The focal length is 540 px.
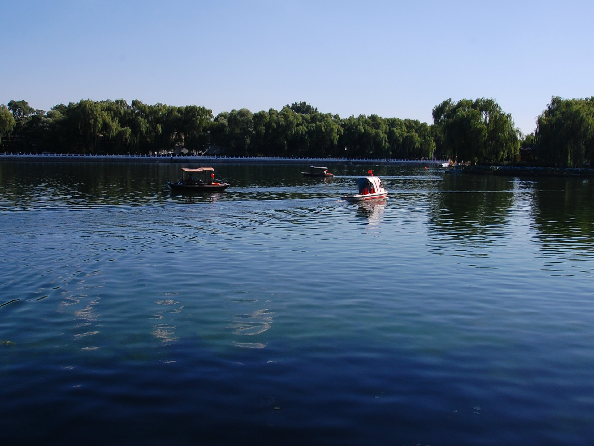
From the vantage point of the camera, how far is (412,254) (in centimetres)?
1894

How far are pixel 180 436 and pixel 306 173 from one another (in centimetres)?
7208

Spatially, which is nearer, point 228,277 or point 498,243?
point 228,277

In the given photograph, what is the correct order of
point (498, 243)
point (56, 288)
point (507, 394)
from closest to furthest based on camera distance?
point (507, 394)
point (56, 288)
point (498, 243)

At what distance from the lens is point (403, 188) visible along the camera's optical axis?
2170 inches

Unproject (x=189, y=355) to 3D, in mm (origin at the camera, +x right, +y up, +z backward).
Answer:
(-1824, -2235, -9147)

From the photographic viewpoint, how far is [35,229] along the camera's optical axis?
23.3 metres

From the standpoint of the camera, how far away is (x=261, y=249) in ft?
64.0

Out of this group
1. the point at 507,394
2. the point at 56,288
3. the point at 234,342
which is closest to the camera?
the point at 507,394

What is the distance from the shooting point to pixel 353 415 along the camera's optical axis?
23.6ft

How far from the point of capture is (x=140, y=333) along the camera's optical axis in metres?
10.3

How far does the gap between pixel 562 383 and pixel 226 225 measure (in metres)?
19.3

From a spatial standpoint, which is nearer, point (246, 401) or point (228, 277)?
point (246, 401)

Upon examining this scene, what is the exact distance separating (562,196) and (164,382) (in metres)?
44.1

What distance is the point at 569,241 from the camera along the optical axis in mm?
22466

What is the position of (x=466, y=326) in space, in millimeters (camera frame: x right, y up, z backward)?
(3436, -2100, -11082)

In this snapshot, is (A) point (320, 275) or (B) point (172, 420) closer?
(B) point (172, 420)

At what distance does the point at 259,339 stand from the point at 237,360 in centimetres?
110

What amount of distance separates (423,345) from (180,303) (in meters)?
5.50

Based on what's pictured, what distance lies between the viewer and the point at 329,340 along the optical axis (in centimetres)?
1001

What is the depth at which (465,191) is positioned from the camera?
51.2 meters

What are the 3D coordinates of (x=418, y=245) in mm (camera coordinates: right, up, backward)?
(4662, -875, -20819)

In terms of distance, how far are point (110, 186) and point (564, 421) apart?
156 ft
